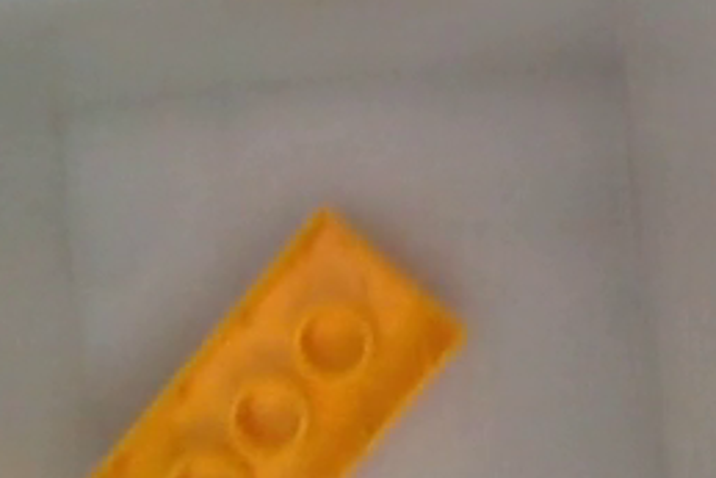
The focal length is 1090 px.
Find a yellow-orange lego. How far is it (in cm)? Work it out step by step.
Pixel: (333, 338)
Edges: (197, 355), (340, 477)
Apparent size = √((340 − 197)² + (477 − 355)²) = 188 px
Physical size ≈ 3.1 cm
Distance from the camera = focal length × physical size ÷ apparent size = 1090 × 3.1 ÷ 188 = 18.0 cm
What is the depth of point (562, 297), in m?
0.184
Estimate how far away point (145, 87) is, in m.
0.174
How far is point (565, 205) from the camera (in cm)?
18.4
